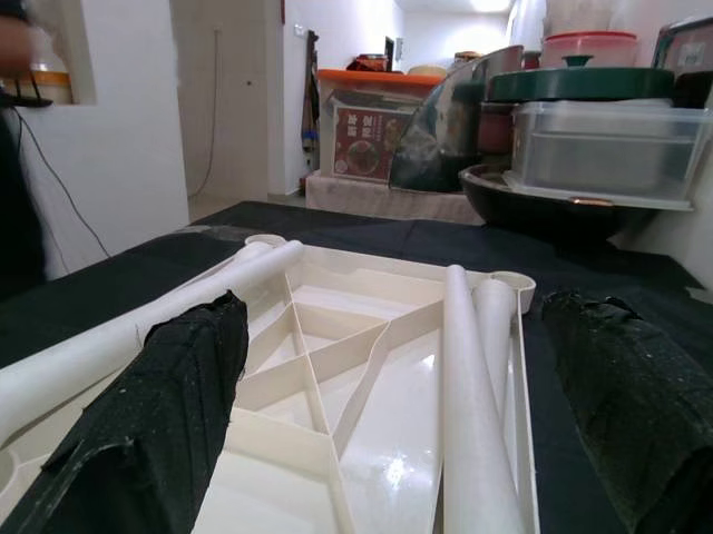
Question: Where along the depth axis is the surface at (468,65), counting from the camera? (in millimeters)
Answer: Roughly 1130 mm.

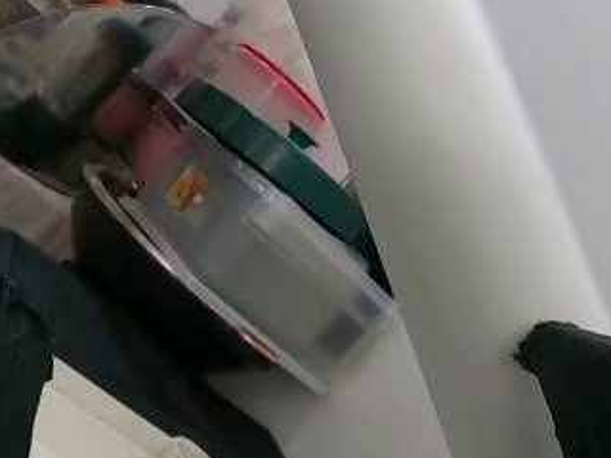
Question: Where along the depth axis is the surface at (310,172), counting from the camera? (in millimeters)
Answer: Roughly 928 mm.

